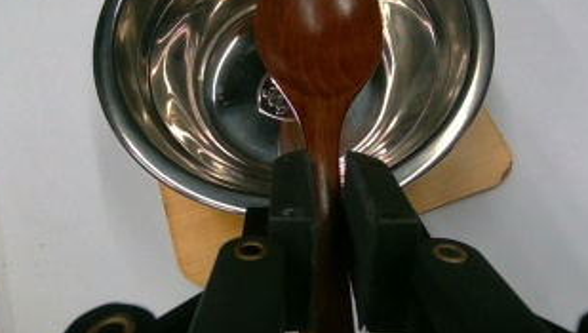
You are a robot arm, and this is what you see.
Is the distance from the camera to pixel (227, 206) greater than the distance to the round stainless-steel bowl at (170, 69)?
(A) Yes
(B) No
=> (B)
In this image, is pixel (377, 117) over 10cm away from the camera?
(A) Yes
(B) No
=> (A)
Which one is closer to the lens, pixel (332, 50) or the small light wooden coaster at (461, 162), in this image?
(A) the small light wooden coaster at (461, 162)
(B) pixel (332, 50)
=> (B)
